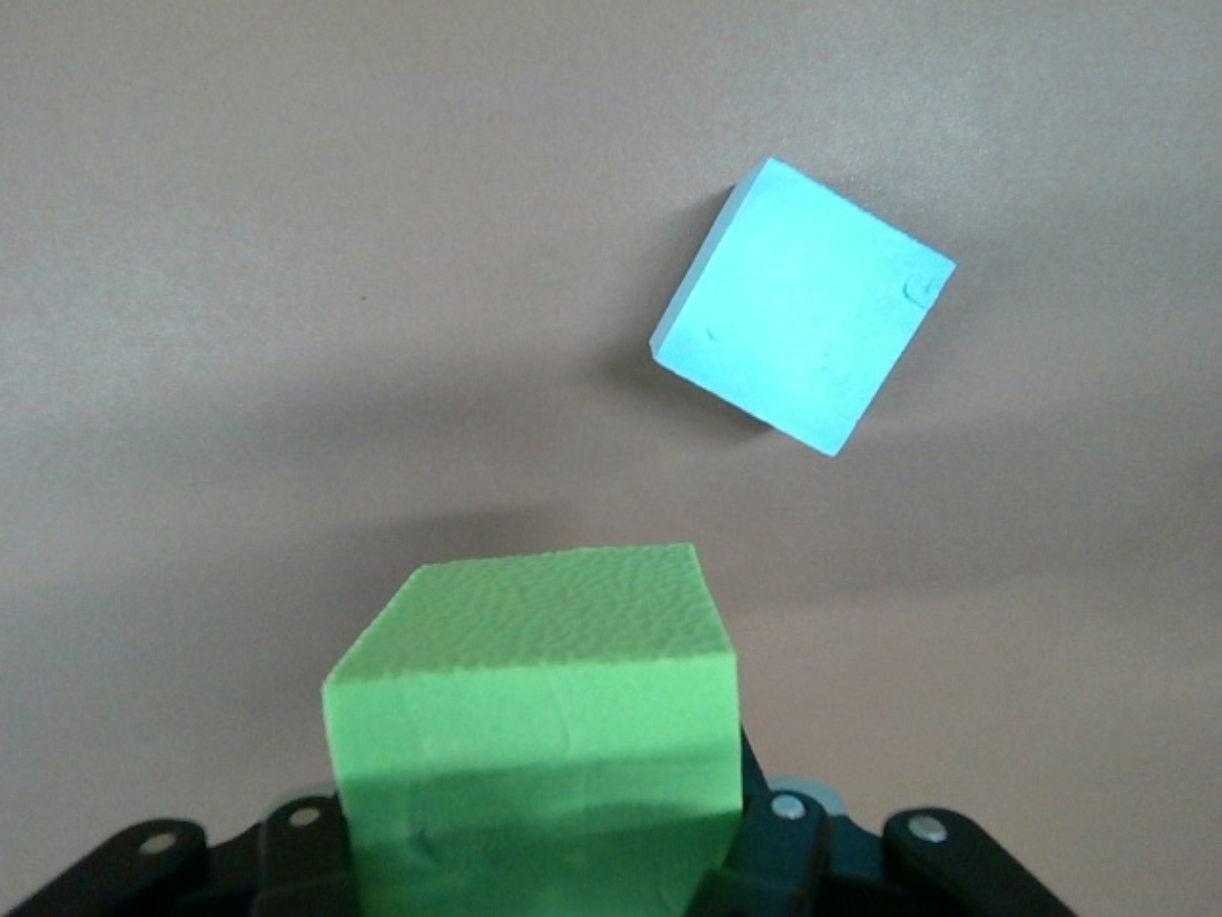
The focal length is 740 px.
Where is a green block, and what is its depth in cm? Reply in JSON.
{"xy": [533, 717], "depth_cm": 10.7}
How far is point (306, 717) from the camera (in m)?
0.298
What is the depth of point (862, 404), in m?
0.202
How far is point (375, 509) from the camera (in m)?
0.276
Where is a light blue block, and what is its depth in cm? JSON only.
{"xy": [804, 300], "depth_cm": 19.8}
